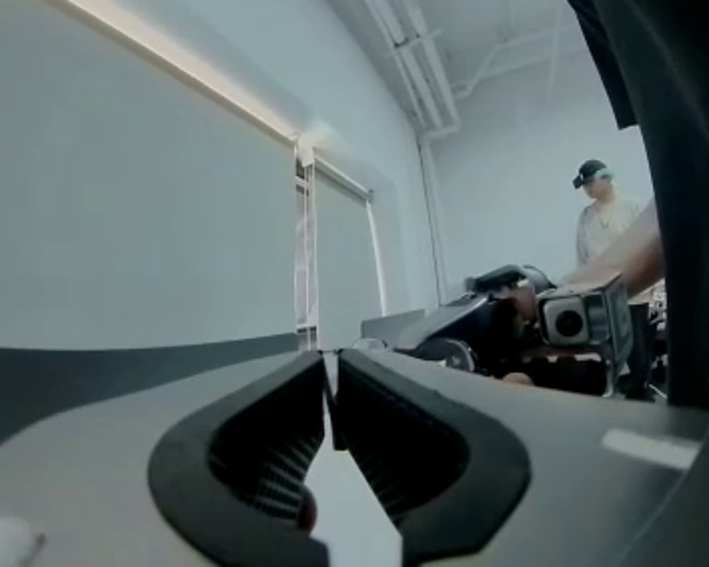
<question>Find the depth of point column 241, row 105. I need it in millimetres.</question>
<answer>Looks like 857 mm.</answer>
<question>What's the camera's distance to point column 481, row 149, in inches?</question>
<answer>It's 87.0 in away.</answer>
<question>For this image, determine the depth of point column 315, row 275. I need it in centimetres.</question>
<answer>Estimated at 119.3 cm.</answer>
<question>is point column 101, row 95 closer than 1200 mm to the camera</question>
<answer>Yes</answer>
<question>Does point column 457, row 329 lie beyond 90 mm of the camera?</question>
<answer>Yes</answer>
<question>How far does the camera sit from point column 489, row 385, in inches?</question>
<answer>3.3 in from the camera.</answer>
